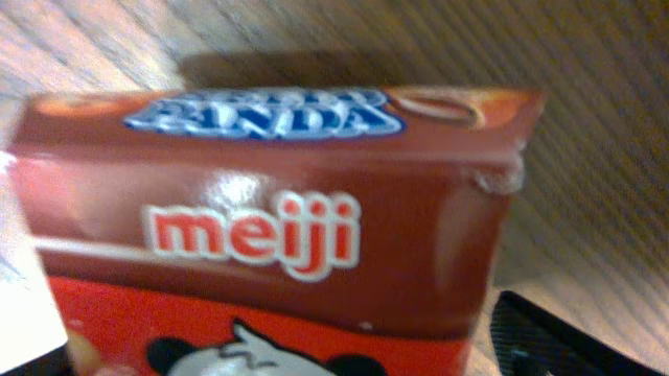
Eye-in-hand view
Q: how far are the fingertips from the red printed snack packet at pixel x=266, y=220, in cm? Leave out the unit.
6.6
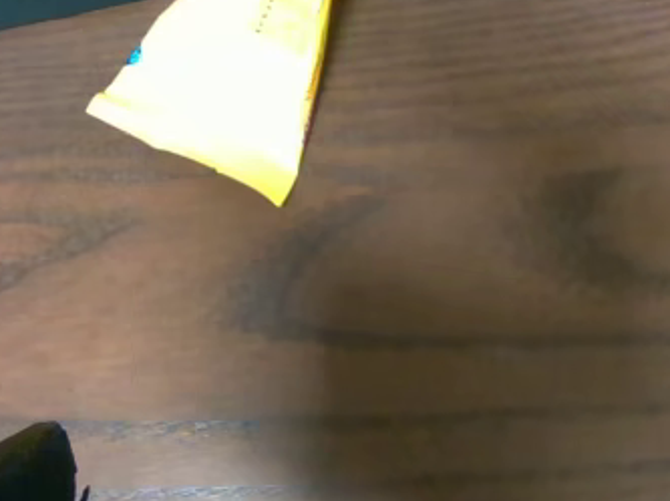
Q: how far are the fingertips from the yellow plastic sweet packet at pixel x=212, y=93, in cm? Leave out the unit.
14.4
